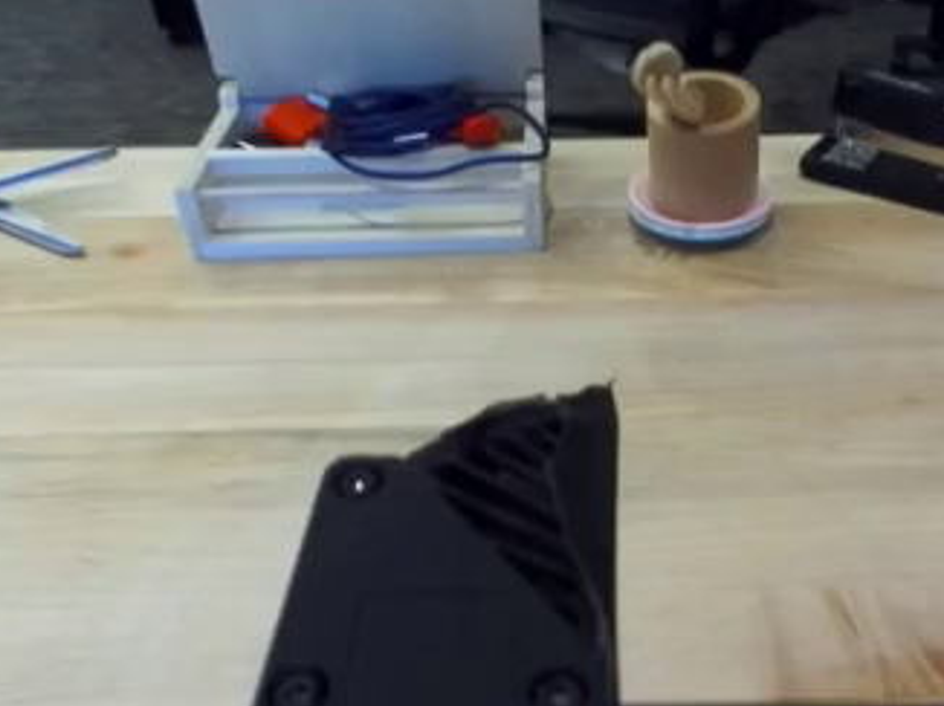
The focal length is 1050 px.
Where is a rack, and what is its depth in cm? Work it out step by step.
Pixel: (331, 30)
Edges: (221, 82), (540, 76)
Span in pixels = sqrt((540 - 221)**2 + (82 - 76)**2) = 319 px
Actual span ~ 18.6 cm
Distance = focal length * actual span / span in pixels = 1050 * 18.6 / 319 = 61.2 cm
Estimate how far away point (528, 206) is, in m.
0.541
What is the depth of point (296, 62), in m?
0.610
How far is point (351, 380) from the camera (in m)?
0.473
